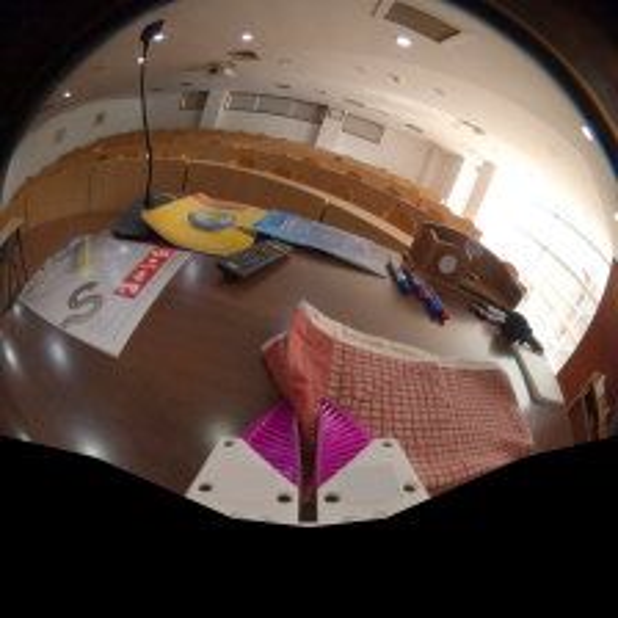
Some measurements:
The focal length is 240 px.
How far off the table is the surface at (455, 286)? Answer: ~1.8 centimetres
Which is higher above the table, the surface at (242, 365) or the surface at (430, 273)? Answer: The surface at (430, 273)
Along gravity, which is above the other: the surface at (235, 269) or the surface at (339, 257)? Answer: The surface at (235, 269)
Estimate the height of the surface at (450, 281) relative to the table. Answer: ~2.4 centimetres
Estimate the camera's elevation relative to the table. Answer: ~18.7 centimetres
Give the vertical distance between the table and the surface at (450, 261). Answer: ~6.8 centimetres
